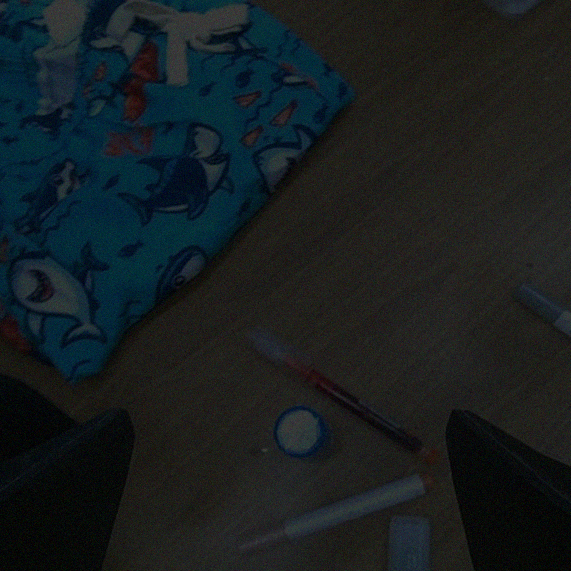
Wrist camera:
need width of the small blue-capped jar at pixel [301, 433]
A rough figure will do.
Just about 31 mm.
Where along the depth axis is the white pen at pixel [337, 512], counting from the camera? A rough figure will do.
The white pen at pixel [337, 512] sits about 337 mm away.
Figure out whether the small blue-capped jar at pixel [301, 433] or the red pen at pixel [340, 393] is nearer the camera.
It looks like the small blue-capped jar is nearer.
